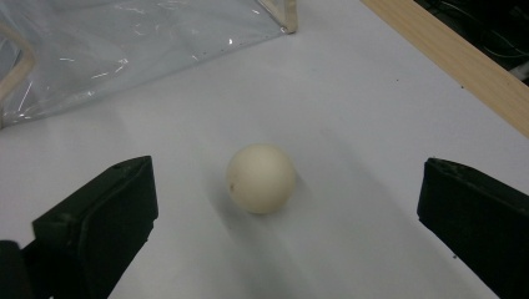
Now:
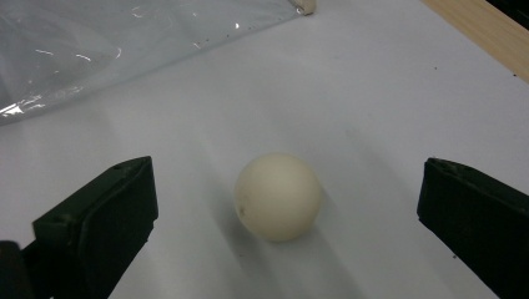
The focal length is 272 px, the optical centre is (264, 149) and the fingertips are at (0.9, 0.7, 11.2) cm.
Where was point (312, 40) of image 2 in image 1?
[294, 55]
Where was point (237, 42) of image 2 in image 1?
[230, 56]
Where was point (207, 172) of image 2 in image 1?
[203, 162]
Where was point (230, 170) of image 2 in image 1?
[221, 160]
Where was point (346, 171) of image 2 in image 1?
[319, 162]
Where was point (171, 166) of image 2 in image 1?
[173, 157]
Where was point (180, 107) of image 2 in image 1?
[180, 109]
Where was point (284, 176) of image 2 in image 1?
[266, 160]
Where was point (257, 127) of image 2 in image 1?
[245, 126]
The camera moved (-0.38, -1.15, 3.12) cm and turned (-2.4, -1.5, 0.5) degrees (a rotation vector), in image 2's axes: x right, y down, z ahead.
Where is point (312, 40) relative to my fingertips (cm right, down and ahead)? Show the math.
Match in image 1: (294, 55)
Lens distortion: small
Without the rotation = (294, 55) rotated by (2.4, 1.5, -0.5) degrees = (301, 41)
Parallax in x = 301 − 312 = -11 px
Pixels from centre = 301 − 264 = 37 px
Depth = (focal length × move right − pixels from centre × move ahead) ÷ parallax = (272 × (-0.38) − 37 × 3.12) ÷ (-11) = (-103.36 − 115.44) ÷ (-11) = -218.8 ÷ (-11) = 19.9 cm
Right of the camera = (x − centre x) × depth ÷ focal length = (312 − 264) × 19.9 ÷ 272 = 3.5 cm
Down from the camera = (y − centre y) × depth ÷ focal length = (40 − 149) × 19.9 ÷ 272 = -8.0 cm
Offset = (right, down, depth) − fingertips = (3.5, -8.0, 19.9) − (0.9, 0.7, 11.2) = (2.6, -8.7, 8.7) cm
Between the fingers? no
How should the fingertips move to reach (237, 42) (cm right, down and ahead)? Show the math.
Match in image 1: (230, 56)
Lens distortion: small
Without the rotation = (230, 56) rotated by (2.4, 1.5, -0.5) degrees = (236, 44)
Parallax in y = 44 − 42 = 2 px, too small to triangulate
Depth by eye ≈ 19.6 cm
Right of the camera = (x − centre x) × depth ÷ focal length = (237 − 264) × 19.6 ÷ 272 = -1.9 cm
Down from the camera = (y − centre y) × depth ÷ focal length = (42 − 149) × 19.6 ÷ 272 = -7.7 cm
Offset = (right, down, depth) − fingertips = (-1.9, -7.7, 19.6) − (0.9, 0.7, 11.2) = (-2.8, -8.4, 8.4) cm
Between the fingers? no
